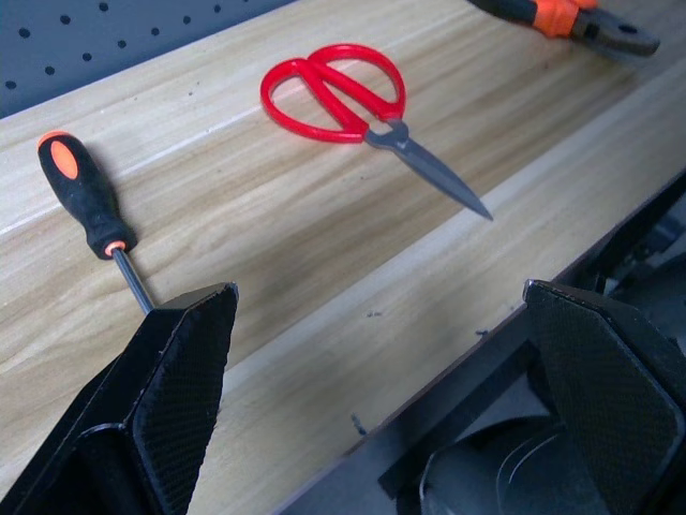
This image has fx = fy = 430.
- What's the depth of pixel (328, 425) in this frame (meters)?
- ~0.175 m
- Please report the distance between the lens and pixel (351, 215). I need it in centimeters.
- ~22.7 cm
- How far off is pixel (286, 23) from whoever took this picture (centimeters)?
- ~31.7 cm
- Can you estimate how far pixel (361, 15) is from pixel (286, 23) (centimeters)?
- ~5.8 cm
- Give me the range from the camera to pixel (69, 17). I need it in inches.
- ~10.2 in
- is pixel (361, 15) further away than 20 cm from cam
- Yes
